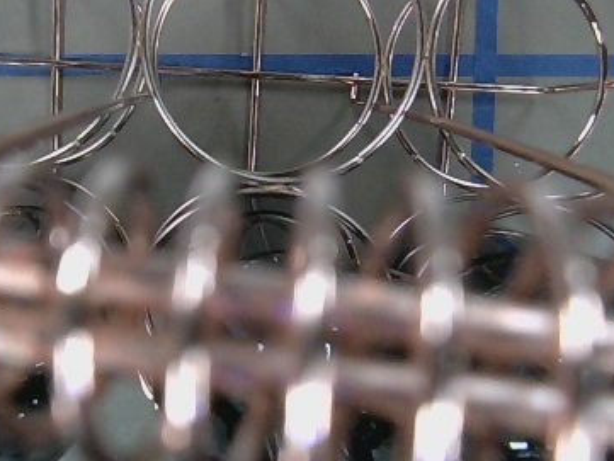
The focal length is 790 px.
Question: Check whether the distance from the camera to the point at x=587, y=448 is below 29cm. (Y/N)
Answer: Y

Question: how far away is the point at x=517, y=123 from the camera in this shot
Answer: 37.5cm, roughly.

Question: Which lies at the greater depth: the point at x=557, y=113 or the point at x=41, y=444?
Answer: the point at x=557, y=113

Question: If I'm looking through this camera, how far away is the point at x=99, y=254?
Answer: Depth: 13.0cm.

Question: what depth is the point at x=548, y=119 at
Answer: That's 37.7cm.

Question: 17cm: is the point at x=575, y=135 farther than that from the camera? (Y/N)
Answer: Y

